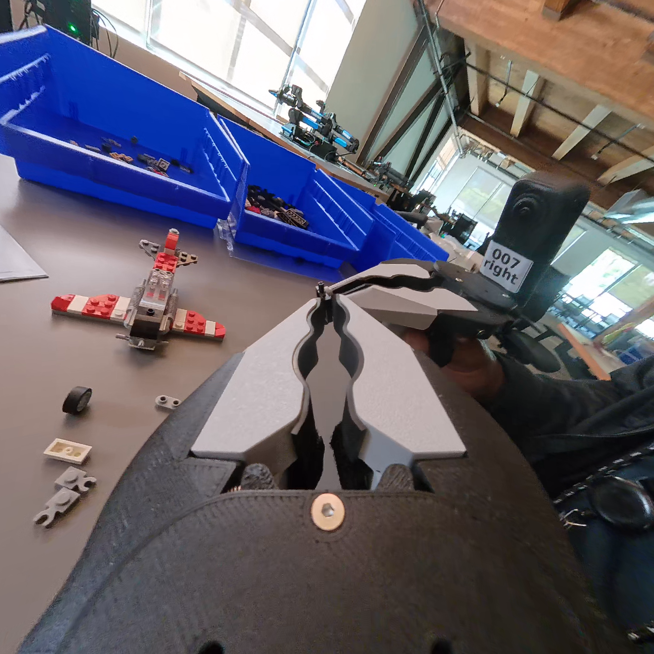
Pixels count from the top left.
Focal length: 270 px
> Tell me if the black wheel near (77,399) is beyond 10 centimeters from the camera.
yes
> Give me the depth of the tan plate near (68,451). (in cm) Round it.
Roughly 14 centimeters.
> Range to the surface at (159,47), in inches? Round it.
86 inches or so.
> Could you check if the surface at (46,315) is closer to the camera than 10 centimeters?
no
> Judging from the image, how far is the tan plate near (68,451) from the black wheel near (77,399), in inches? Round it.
Looks like 1 inch.
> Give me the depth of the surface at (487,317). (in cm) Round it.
Roughly 18 centimeters from the viewpoint.
